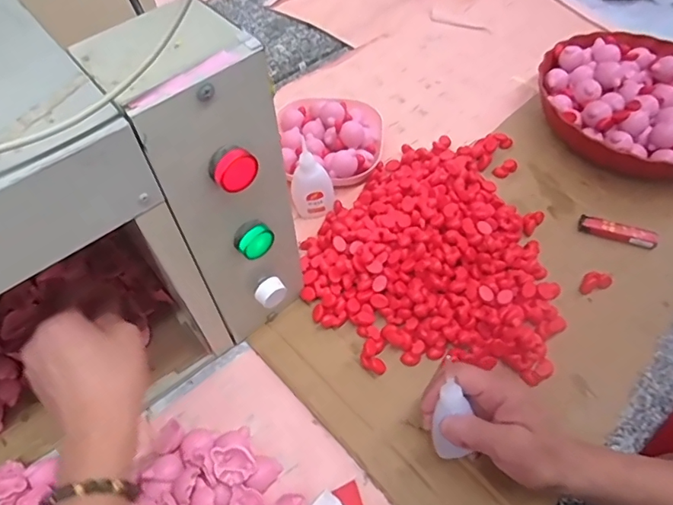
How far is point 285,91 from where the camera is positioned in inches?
27.75

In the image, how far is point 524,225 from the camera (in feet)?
1.786

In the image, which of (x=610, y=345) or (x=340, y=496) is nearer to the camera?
(x=340, y=496)

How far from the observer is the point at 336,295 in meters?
0.491

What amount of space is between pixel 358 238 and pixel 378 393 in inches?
6.04

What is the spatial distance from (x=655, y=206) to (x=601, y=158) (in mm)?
83

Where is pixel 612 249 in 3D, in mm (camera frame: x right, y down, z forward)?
(293, -3, 536)

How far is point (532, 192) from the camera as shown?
23.12 inches

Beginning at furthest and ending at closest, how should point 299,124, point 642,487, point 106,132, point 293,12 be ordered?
point 293,12 → point 299,124 → point 642,487 → point 106,132

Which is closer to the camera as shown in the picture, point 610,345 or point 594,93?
point 610,345

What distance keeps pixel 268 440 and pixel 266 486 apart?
38 millimetres

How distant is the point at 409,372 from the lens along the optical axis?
458mm

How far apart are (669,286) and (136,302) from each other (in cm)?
52.8

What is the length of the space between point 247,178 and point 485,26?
0.624m

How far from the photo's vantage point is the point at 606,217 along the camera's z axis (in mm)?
556

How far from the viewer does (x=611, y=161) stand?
56.1 centimetres

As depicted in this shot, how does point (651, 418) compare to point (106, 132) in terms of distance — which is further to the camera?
point (651, 418)

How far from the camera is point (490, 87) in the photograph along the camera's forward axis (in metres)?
0.696

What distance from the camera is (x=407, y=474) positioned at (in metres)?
0.411

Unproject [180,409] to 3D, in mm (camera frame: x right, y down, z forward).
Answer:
(-142, 142, 452)

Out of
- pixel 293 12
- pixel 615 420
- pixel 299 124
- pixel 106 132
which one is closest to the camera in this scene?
pixel 106 132

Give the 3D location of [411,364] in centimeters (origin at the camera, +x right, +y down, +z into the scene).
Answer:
(6.9, 10.3, 46.2)

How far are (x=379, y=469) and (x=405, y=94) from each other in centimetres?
48.2
